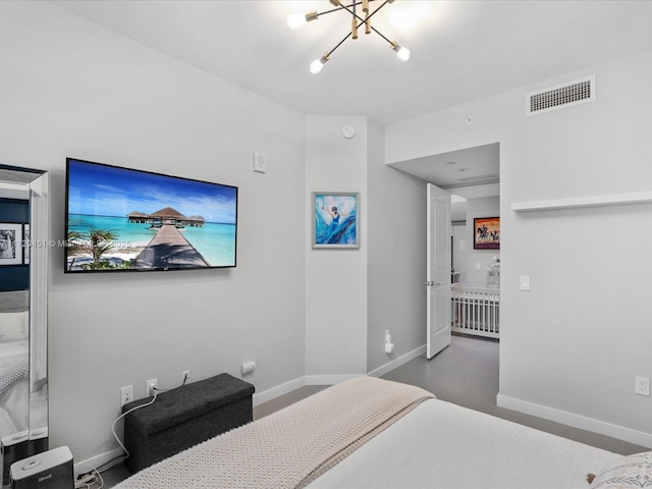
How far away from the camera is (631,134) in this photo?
2416 millimetres

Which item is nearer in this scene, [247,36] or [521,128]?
[247,36]

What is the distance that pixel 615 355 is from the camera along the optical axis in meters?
2.46

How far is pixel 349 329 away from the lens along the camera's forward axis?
11.3ft

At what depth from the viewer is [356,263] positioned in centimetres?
345

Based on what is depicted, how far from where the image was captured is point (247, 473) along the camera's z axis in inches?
44.4

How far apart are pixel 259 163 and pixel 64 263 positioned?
161 cm

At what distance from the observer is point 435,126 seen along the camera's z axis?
3418mm

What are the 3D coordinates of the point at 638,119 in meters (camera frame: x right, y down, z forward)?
(2.15, -0.86, 2.39)

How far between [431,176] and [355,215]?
157 centimetres

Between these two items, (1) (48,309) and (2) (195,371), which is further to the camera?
(2) (195,371)

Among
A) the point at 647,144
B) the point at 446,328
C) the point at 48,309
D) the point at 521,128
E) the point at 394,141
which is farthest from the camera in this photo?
the point at 446,328

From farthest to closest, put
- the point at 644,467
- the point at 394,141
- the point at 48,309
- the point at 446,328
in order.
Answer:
the point at 446,328
the point at 394,141
the point at 48,309
the point at 644,467

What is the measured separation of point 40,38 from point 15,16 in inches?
4.8

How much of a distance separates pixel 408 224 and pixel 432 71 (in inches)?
73.5

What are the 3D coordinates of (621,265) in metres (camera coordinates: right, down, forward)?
(2.08, 0.15, 2.44)

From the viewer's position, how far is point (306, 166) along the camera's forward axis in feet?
11.3

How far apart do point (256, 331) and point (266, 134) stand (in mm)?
1733

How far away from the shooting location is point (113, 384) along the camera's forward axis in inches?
85.0

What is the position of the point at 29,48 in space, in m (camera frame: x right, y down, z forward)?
(-1.59, -1.05, 1.86)

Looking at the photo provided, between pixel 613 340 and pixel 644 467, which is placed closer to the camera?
pixel 644 467

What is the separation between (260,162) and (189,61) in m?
0.89

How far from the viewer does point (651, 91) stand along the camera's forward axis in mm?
2355
